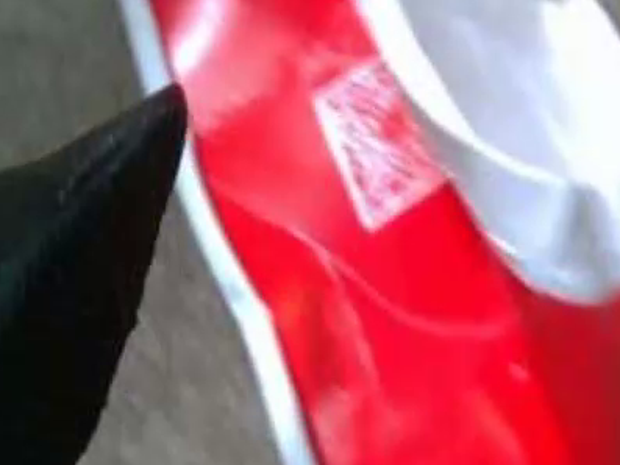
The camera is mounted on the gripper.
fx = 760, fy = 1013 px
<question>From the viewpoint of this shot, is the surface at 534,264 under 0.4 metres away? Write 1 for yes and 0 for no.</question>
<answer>1</answer>
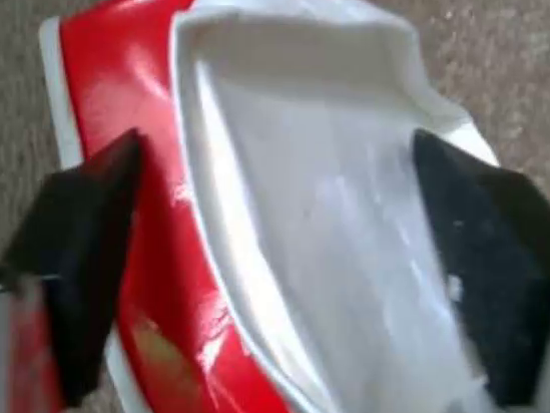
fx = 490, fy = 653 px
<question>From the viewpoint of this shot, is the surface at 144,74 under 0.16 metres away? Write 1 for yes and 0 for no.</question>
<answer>1</answer>
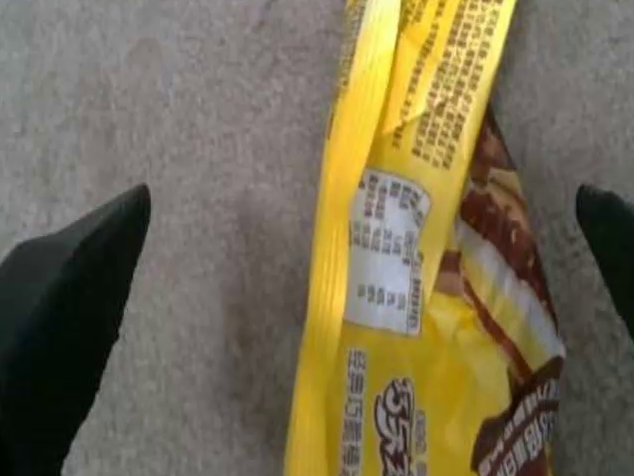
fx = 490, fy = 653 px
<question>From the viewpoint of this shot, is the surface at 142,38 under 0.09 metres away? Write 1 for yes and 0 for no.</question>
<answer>0</answer>
